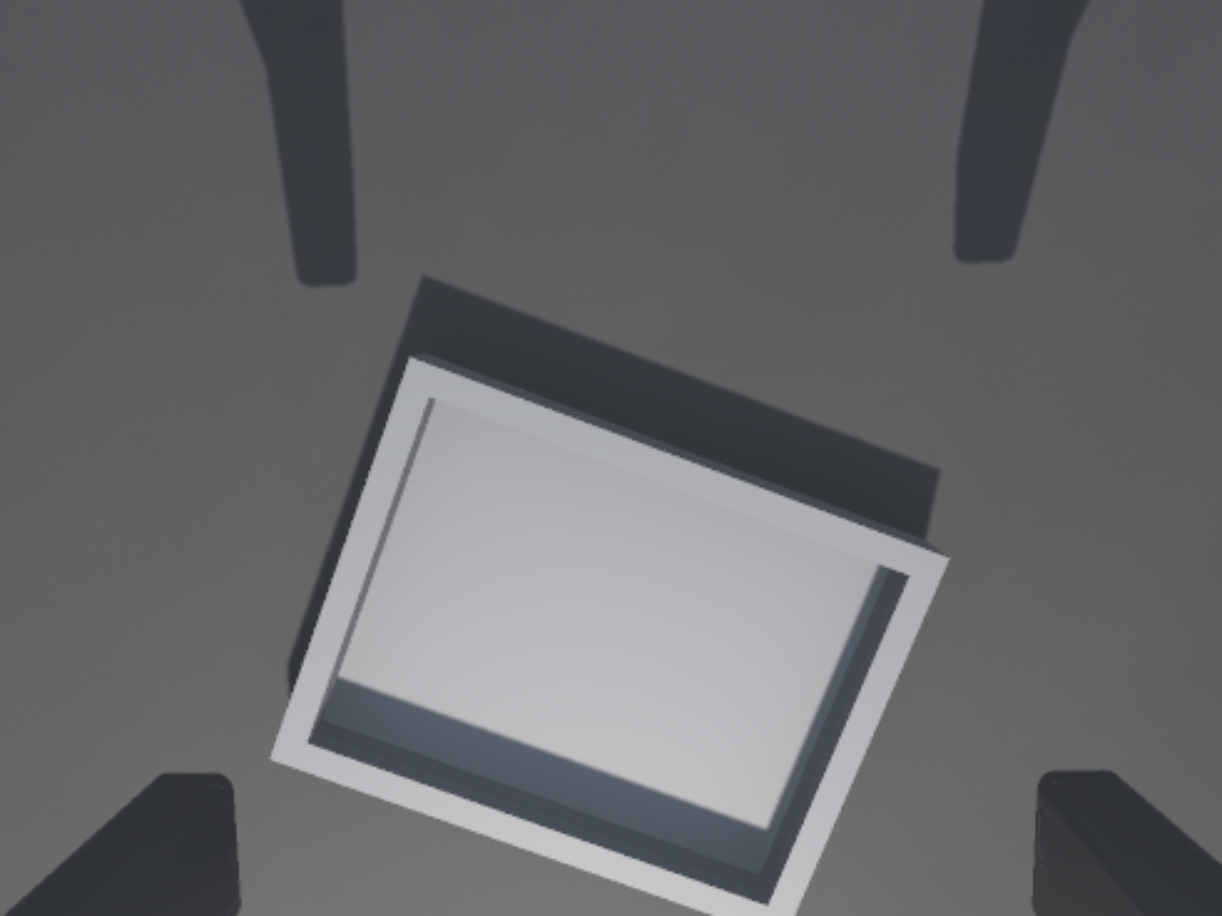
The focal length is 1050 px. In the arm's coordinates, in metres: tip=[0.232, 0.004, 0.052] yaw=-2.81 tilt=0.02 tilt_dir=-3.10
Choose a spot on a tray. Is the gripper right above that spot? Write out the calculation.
Tray: at (603, 648)
Spot straight below the gripper: (621, 645)
Offset right in the image ≈ -0.003 m
Offset up in the image ≈ -0.001 m
Image right, in the arm's axes = (cos(yaw), sin(yaw)) = (cos(-2.81), sin(-2.81)) = (-0.946, -0.326)
Image up, in the arm's axes = (-sin(yaw), cos(yaw)) = (0.326, -0.946)
Move = offset right × image right + offset up × image up = -0.003 × (-0.946, -0.326) + (-0.001) × (0.326, -0.946) = (0.003, 0.002) m
New position = tip + move = (0.232, 0.004) + (0.003, 0.002) = (0.235, 0.006) m
Length of the move = √(0.003² + 0.002²) = 0.004 m
Lined up (within 0.02 m)? 0.004 < 0.02, so yes
